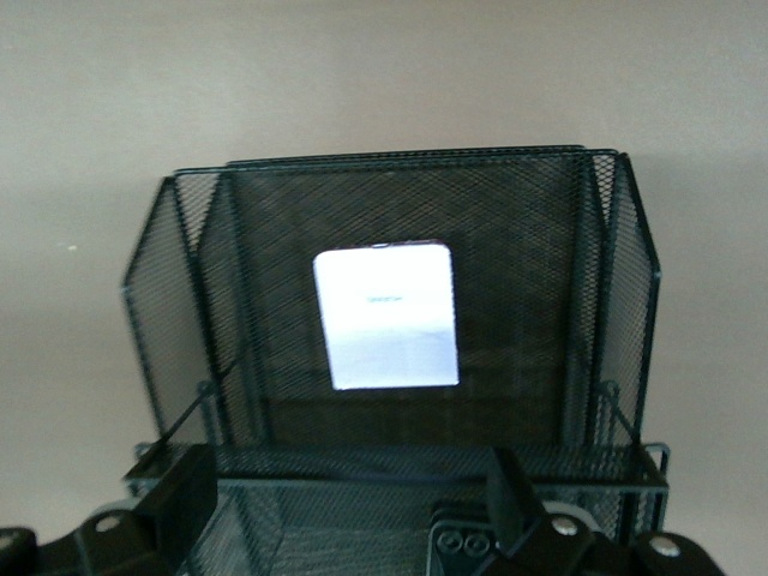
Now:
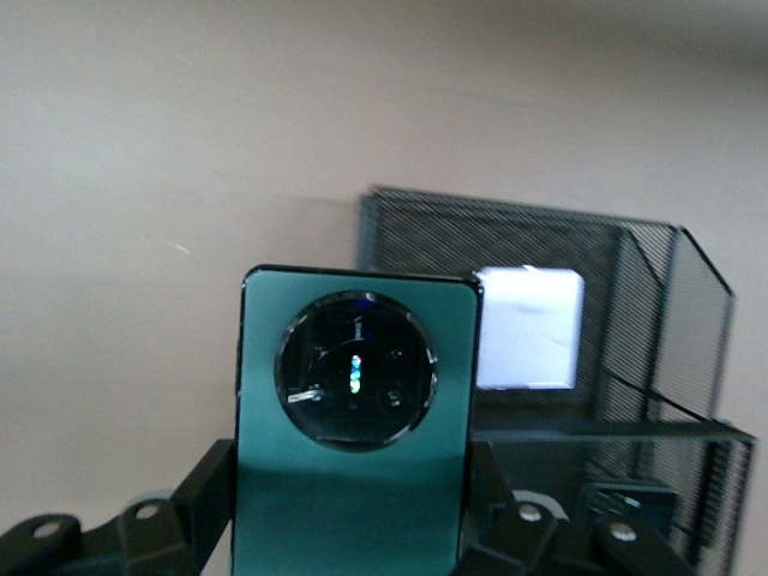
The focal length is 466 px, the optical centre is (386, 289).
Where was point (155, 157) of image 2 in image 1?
[16, 159]
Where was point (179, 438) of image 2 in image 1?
[120, 418]
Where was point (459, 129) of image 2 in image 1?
[323, 55]
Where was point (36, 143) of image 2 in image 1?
out of view
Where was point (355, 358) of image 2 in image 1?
out of view
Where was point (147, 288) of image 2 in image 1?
[52, 288]
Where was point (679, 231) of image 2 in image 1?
[618, 159]
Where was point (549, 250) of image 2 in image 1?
[472, 194]
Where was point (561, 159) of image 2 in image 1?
[474, 65]
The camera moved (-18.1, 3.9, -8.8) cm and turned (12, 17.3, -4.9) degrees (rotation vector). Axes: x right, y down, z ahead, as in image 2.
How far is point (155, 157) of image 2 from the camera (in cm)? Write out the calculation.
Match in image 1: (16, 159)
Lens distortion: small
Without the rotation = (16, 159) rotated by (-12, -17.3, 4.9) degrees = (-249, 185)
Shift in x = -249 - 155 = -404 px
Pixels from centre = -249 - 386 = -635 px
Depth = (focal length * move right - pixels from centre * move ahead) / shift = (466 * (-18.1) - (-635) * (-8.8)) / (-404) = (-8434.6 - 5588) / (-404) = -14022.6 / (-404) = 34.7 cm
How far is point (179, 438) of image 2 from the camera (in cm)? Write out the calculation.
Match in image 1: (120, 418)
Lens distortion: small
Without the rotation = (120, 418) rotated by (-12, -17.3, 4.9) degrees = (-179, 549)
Shift in x = -179 - 179 = -358 px
Pixels from centre = -179 - 386 = -565 px
Depth = (focal length * move right - pixels from centre * move ahead) / shift = (466 * (-18.1) - (-565) * (-8.8)) / (-358) = (-8434.6 - 4972) / (-358) = -13406.6 / (-358) = 37.4 cm
